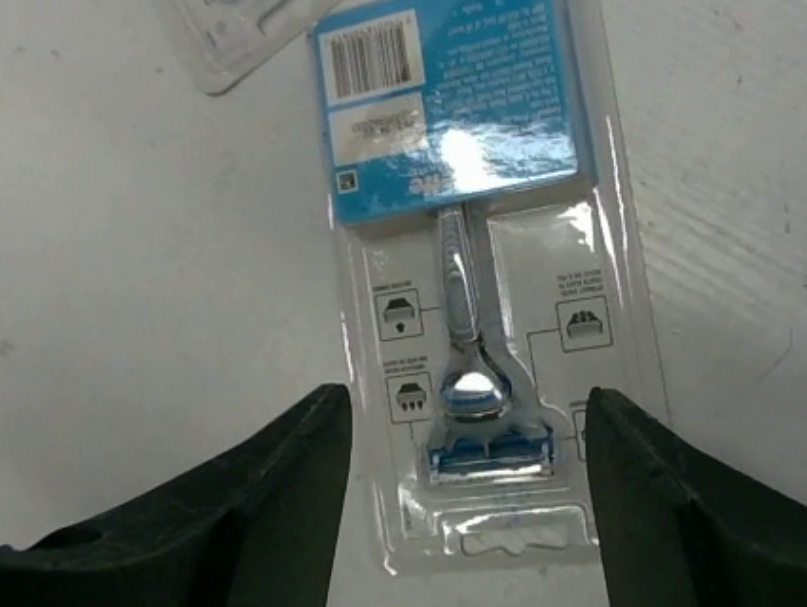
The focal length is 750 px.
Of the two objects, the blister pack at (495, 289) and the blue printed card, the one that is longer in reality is the blister pack.
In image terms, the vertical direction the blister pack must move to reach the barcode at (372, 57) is up.
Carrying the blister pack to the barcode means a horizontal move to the left in the frame.
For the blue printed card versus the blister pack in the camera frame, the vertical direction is up.
